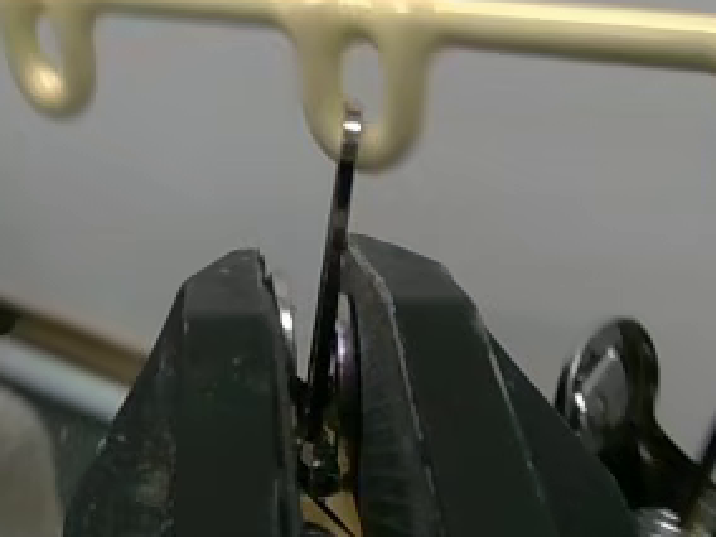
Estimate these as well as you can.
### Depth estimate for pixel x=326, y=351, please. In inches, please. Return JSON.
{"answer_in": 3.8}

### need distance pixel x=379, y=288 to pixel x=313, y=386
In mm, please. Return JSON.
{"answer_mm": 14}

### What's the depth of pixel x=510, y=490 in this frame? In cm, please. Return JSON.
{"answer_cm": 6.9}

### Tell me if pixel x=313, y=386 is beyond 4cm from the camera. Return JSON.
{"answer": true}

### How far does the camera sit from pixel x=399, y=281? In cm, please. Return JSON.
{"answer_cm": 8.8}

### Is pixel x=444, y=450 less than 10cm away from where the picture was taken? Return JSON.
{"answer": true}

